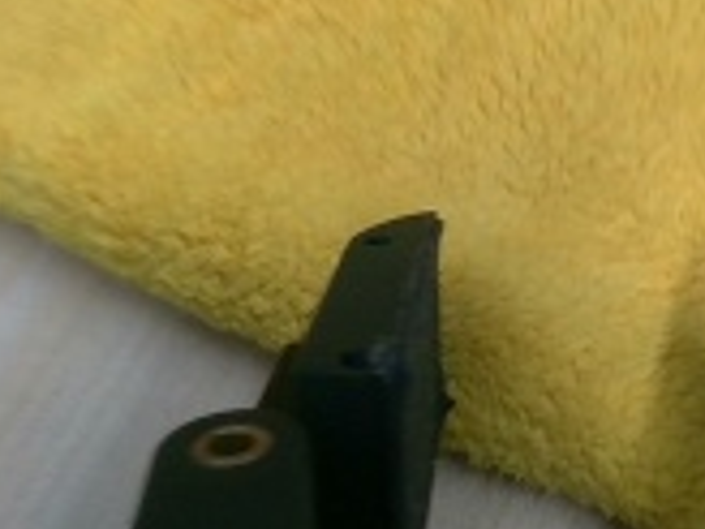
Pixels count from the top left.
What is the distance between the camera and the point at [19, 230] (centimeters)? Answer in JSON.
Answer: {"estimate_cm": 13.2}
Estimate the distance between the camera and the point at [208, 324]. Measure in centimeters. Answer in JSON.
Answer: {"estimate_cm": 12.4}
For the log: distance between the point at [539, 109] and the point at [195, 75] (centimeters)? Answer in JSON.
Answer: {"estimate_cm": 4.9}
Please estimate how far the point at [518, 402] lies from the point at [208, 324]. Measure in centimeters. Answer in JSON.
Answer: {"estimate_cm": 4.1}
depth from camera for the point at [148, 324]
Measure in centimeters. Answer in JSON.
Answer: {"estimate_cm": 12.5}
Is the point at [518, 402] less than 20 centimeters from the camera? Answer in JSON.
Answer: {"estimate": true}
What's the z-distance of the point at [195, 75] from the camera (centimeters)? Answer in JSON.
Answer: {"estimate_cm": 13.6}
